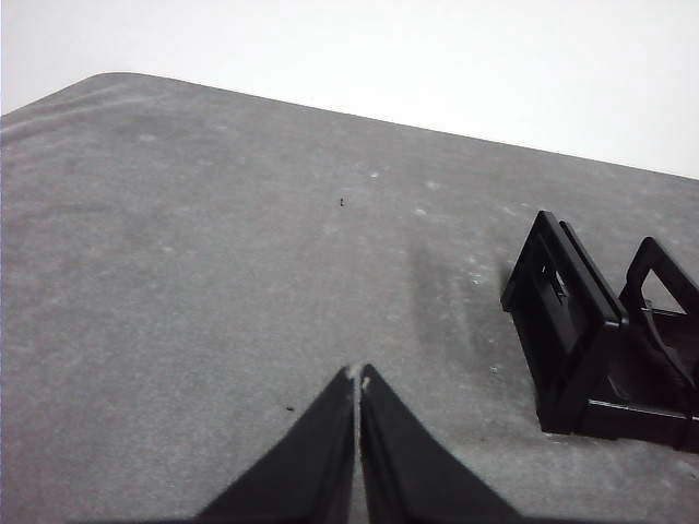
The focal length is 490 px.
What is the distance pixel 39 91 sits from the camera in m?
0.71

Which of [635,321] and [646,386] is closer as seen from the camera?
[646,386]

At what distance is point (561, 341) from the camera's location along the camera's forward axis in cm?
27.6

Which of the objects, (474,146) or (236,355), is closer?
(236,355)

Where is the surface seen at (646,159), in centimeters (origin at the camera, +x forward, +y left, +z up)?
(70.2, -40.6, 14.5)

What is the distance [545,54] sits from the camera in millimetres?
635

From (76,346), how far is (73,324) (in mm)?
19

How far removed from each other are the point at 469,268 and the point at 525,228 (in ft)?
0.38

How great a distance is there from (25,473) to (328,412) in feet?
0.60

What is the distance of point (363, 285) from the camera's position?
361mm

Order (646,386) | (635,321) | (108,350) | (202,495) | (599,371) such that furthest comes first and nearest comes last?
(635,321) → (646,386) → (108,350) → (599,371) → (202,495)

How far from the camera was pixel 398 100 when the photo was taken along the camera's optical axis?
682 mm

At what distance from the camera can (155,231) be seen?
373 millimetres

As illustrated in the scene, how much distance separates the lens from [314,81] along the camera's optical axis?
0.68 metres

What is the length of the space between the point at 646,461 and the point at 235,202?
1.139ft

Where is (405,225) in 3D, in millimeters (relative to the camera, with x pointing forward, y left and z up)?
(449, -44, 34)

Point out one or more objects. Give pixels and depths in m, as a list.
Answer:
- black rack [595,328]: 0.240 m

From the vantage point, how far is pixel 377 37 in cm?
63.9
